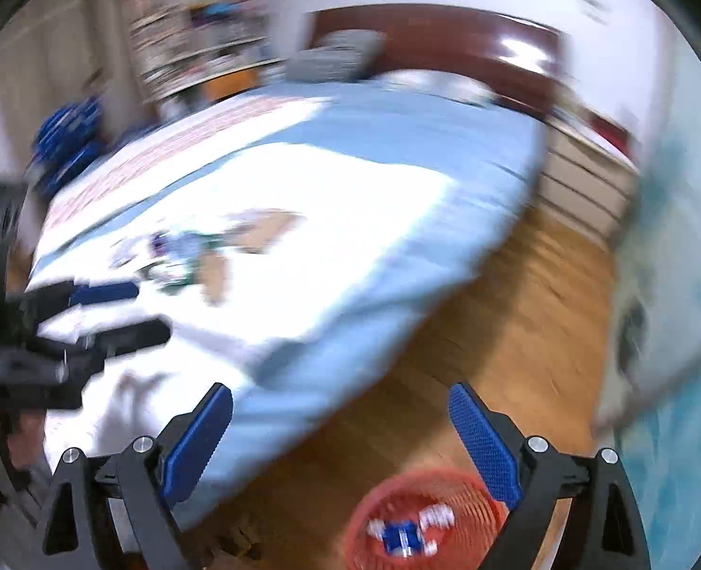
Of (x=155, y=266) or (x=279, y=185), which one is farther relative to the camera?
(x=279, y=185)

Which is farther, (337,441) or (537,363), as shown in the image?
(537,363)

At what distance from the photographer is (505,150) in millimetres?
674

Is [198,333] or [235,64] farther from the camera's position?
[235,64]

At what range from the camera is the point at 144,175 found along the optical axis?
2.268ft

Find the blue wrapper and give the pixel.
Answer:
[402,539]

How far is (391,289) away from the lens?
1.081 ft

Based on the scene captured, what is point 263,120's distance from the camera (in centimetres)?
90.9

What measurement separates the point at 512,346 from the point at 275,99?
4.653ft

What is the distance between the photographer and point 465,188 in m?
0.504

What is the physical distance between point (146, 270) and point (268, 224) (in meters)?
0.204

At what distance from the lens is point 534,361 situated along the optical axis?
75.9 cm

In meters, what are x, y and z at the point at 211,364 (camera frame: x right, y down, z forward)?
(-0.128, 0.072, 0.241)

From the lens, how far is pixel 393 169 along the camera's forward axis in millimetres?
535

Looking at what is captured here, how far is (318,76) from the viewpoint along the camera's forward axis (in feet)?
4.689

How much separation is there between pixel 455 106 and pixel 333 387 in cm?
120.9

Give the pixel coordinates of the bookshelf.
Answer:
[198, 37]

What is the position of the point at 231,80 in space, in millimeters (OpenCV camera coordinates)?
(-886, -1588, 1704)

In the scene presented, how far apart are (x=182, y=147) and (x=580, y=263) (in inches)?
67.07
